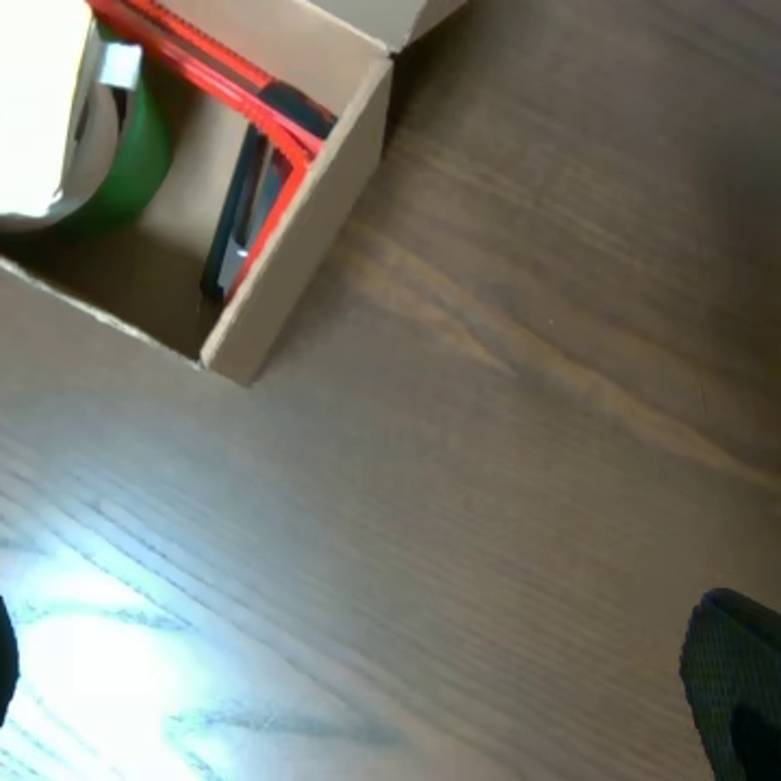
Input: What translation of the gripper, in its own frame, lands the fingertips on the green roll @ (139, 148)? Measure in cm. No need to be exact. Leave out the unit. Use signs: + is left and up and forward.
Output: [+9, +4, +25]
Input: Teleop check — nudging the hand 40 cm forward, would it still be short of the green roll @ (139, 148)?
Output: No
